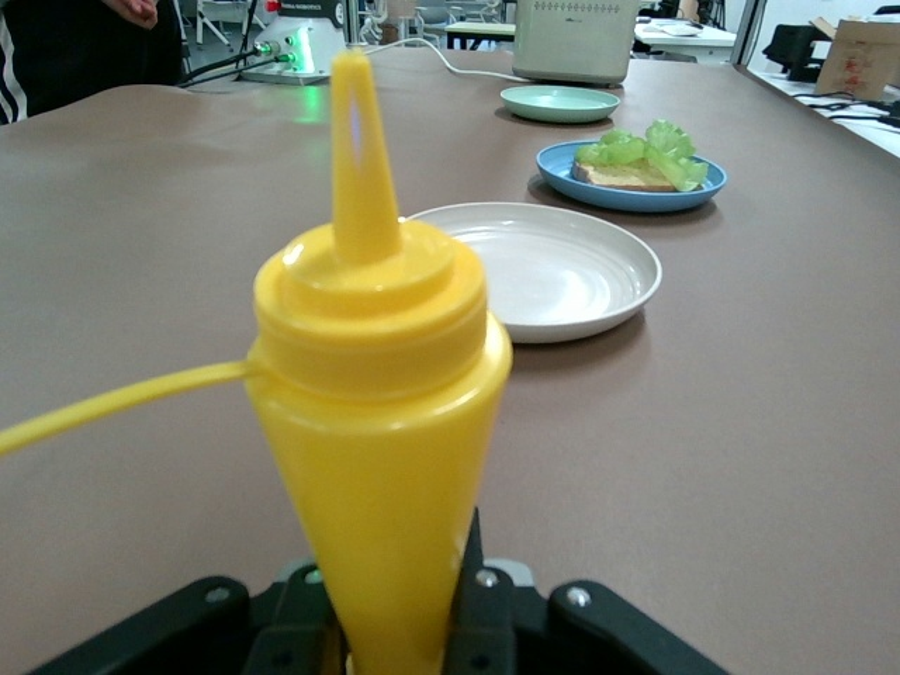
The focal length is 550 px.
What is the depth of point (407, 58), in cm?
143.9
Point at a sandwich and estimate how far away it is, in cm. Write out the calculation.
Pixel: (657, 162)
Edges: (575, 156), (692, 156)
Apparent size = 692 - 575 = 117 px
Real size: about 12.2 cm
Depth = focal length * real size / apparent size = 550 * 12.2 / 117 = 57.4 cm
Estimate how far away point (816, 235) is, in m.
0.500
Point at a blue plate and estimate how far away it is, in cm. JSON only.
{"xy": [616, 197], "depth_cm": 51.0}
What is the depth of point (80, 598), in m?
0.191
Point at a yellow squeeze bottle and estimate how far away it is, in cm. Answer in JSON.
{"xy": [380, 357], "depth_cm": 7.3}
